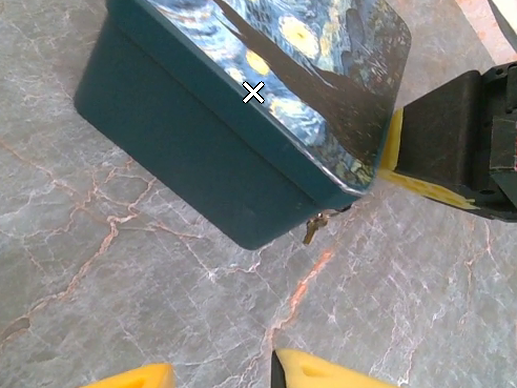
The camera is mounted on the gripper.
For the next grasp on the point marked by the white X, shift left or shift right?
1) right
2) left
1

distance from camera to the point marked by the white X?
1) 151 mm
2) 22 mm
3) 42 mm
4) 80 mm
1

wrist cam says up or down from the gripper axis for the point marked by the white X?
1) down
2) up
2

